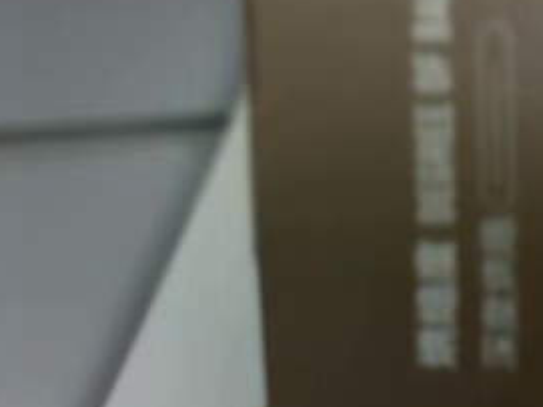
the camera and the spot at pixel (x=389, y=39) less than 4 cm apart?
no
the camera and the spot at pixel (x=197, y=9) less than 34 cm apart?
yes
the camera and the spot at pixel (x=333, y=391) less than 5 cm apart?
no
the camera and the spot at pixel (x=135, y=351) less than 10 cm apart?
no
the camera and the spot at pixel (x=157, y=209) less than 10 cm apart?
no
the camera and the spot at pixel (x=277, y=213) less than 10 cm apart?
yes
